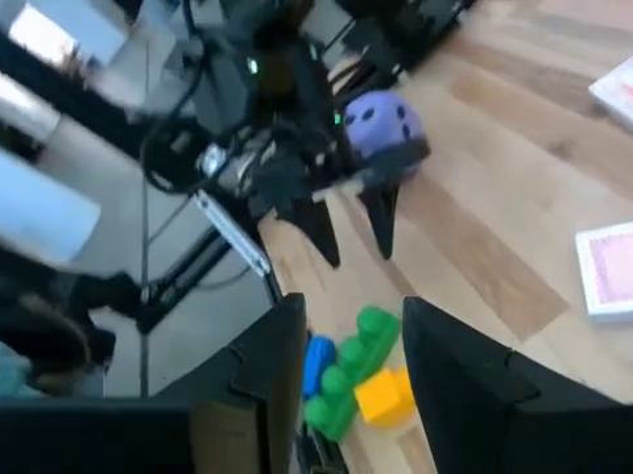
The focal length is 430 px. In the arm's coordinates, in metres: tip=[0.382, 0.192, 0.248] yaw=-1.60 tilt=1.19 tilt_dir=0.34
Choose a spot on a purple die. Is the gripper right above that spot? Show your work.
Purple die: pixel (383, 125)
Going straight down, the gripper lands at: (618, 469)
Offset right in the picture ≈ -0.079 m
Offset up in the picture ≈ 0.335 m
Picture right, in the arm's axes = (cos(yaw), sin(yaw)) = (cos(-1.60), sin(-1.60)) = (-0.029, -1.000)
Picture up, in the arm's axes = (-sin(yaw), cos(yaw)) = (1.000, -0.029)
Move = offset right × picture right + offset up × picture up = -0.079 × (-0.029, -1.000) + 0.335 × (1.000, -0.029) = (0.337, 0.069) m
New position = tip + move = (0.382, 0.192) + (0.337, 0.069) = (0.719, 0.261) m
Distance to move = √(0.337² + 0.069²) = 0.344 m
Lined up (within 0.02 m)? 0.344 ≥ 0.02, so no
